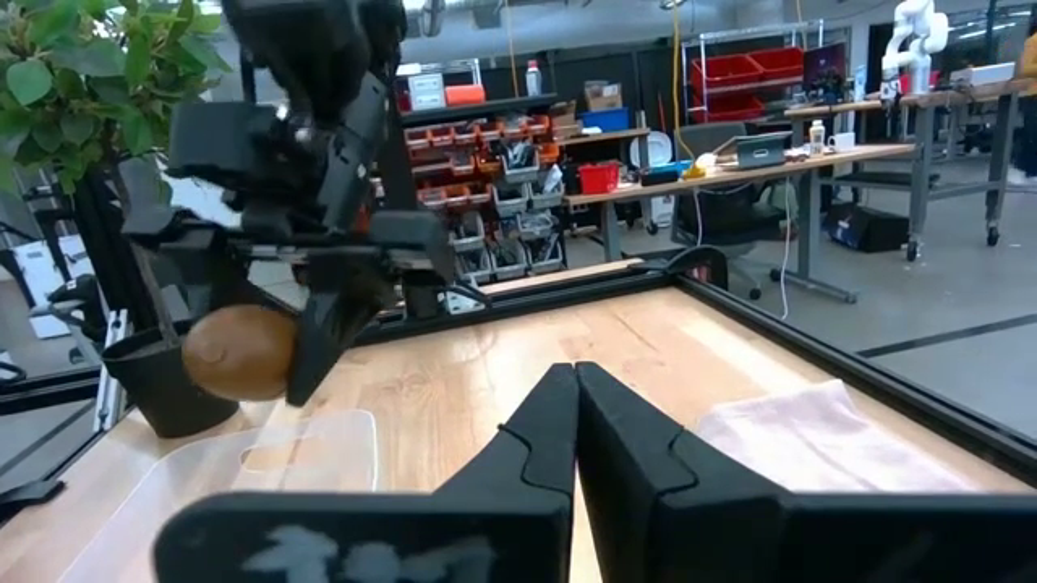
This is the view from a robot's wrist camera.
The brown kiwi at 238,342 has a width of 0.050 m.
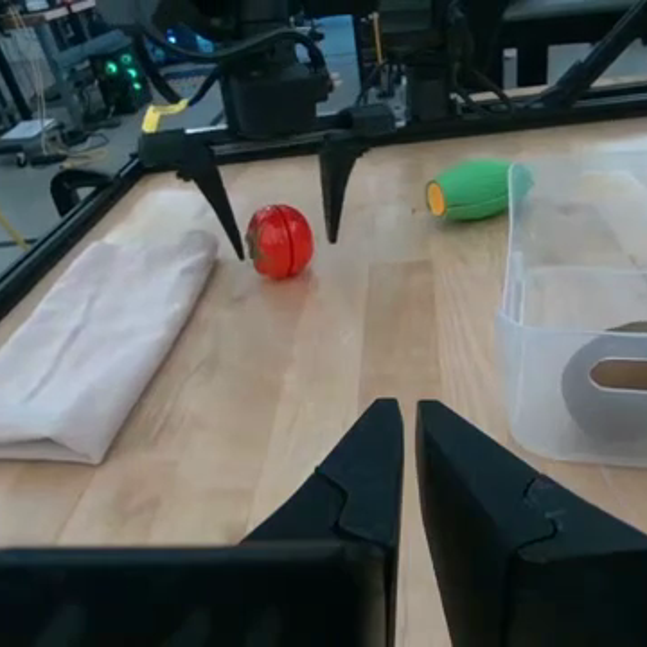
The tomato at 279,236 has a width of 0.048 m.
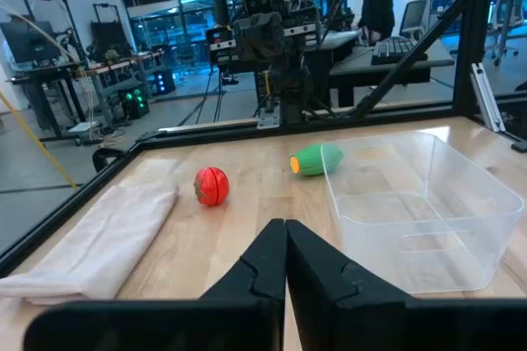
The red fruit at 210,181 has a width of 0.047 m.
